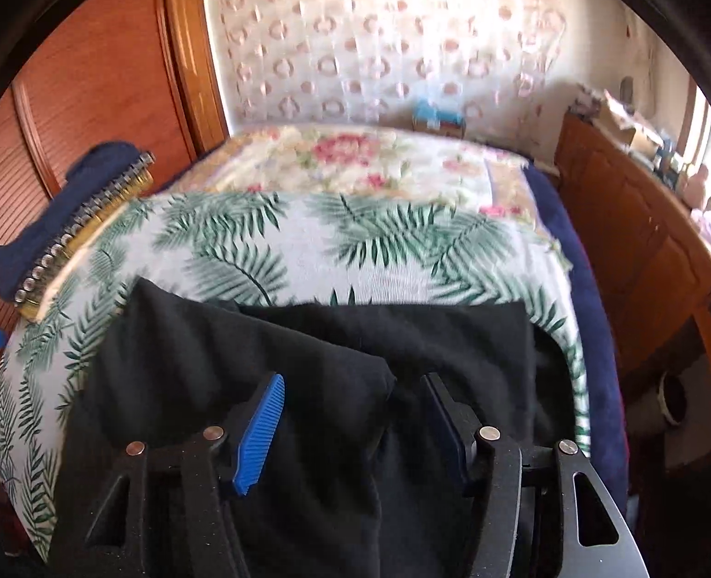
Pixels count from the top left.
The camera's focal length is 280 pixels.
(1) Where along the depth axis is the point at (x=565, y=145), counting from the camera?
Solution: approx. 1.279 metres
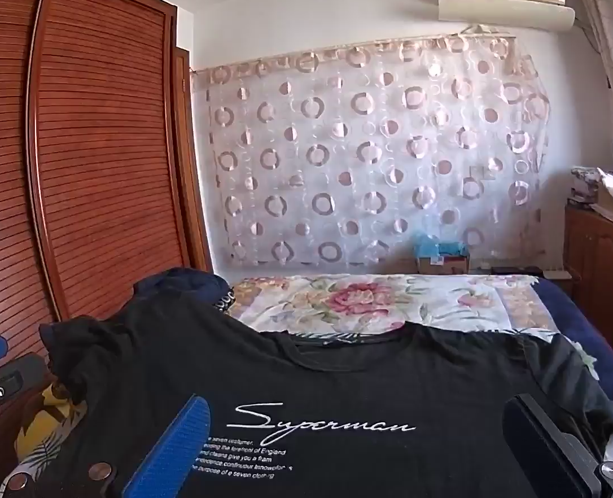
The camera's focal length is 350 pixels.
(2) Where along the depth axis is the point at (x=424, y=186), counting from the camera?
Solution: approx. 2.021 metres
